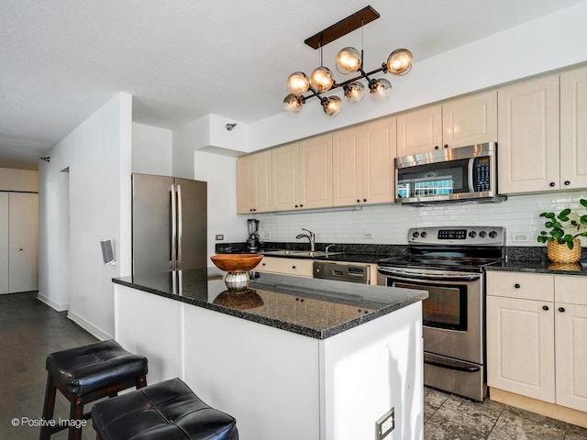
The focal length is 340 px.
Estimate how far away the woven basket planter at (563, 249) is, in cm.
237.3
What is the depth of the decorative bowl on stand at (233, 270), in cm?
172.2
